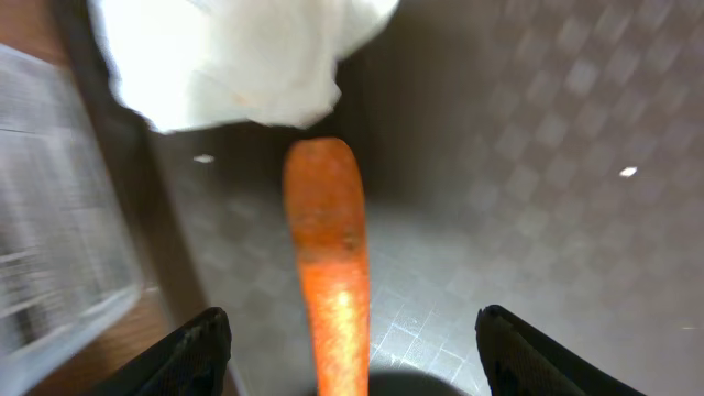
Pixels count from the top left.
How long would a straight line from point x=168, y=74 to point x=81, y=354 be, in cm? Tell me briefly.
A string stretched from point x=168, y=74 to point x=81, y=354 would measure 12.7 centimeters.
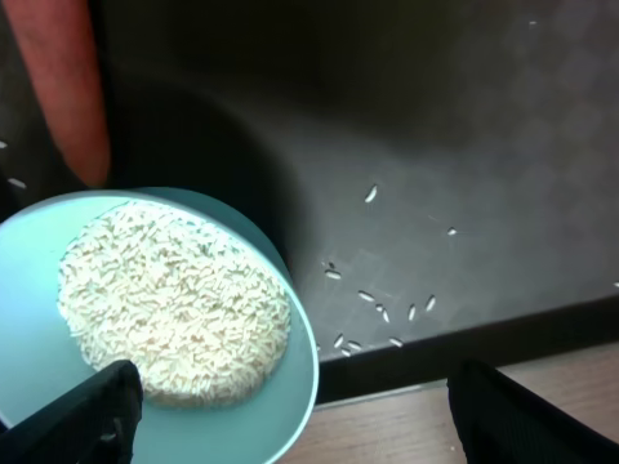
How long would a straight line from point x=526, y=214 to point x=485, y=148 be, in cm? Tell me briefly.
A string stretched from point x=526, y=214 to point x=485, y=148 would measure 3.2 centimeters.
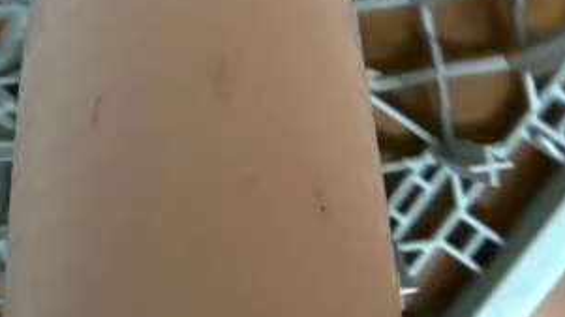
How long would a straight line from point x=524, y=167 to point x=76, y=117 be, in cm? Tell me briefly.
A string stretched from point x=524, y=167 to point x=76, y=117 would measure 24.2 centimeters.
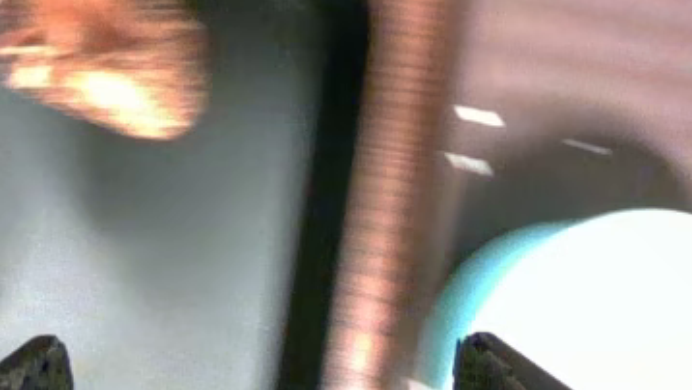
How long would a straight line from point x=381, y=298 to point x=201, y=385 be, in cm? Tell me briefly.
A string stretched from point x=381, y=298 to point x=201, y=385 would measure 6.4 centimeters.
